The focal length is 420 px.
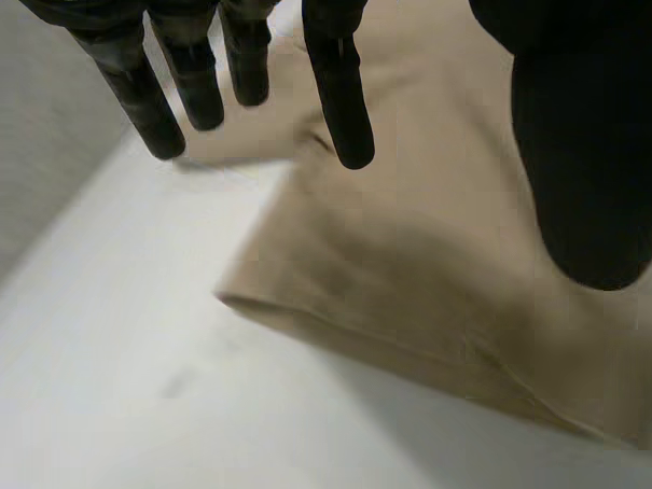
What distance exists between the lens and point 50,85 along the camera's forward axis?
0.66 meters

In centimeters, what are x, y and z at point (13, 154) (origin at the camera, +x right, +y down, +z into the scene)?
(-49.2, -14.2, 66.4)

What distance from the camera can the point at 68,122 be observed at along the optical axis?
0.69 metres

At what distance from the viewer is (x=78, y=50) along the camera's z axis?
665mm

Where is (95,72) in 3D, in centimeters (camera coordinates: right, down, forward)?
(-37.5, -28.0, 68.6)

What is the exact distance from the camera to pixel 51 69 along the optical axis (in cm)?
65.4

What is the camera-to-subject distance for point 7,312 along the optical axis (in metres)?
0.57

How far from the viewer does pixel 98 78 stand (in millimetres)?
692

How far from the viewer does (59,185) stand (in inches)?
28.11

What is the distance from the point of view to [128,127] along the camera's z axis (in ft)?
2.34

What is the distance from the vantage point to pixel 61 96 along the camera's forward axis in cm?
67.4
